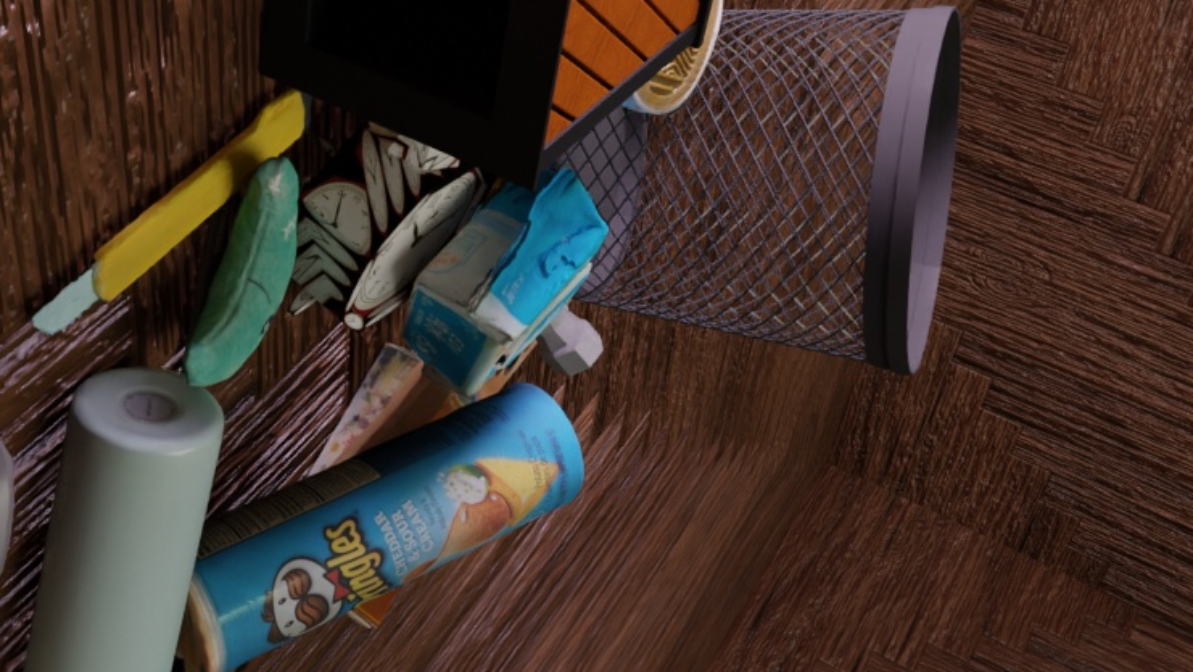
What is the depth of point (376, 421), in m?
0.902
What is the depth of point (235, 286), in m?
0.632
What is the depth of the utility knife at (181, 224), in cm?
62.6
